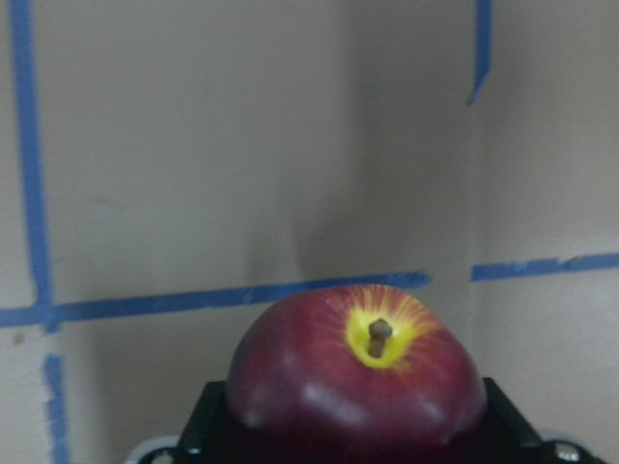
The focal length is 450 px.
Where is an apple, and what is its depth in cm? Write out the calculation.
Pixel: (349, 374)
Edge pixels: (228, 373), (478, 373)
Span in pixels = 478 - 228 = 250 px
Real span: about 8.2 cm
Distance from the camera = focal length * real span / span in pixels = 450 * 8.2 / 250 = 14.8 cm
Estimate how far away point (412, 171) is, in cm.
26.5
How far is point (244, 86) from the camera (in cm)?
24.1
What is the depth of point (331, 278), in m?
0.27
